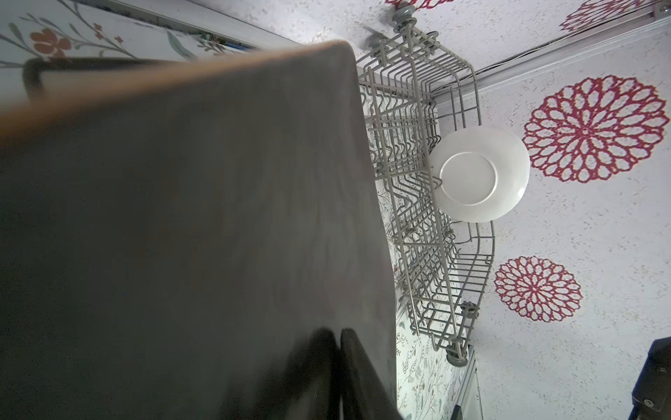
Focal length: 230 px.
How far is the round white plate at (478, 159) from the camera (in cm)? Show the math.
True size ≈ 17.3 cm
Opposite edges: (474, 126), (489, 220)
Size in the image = √((489 - 474)² + (220 - 126)²) = 95 px
Depth = focal length · true size / size in the image = 230 · 17.3 / 95 = 41.9 cm
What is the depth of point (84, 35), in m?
0.153
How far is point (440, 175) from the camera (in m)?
0.500
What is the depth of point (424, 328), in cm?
44.2
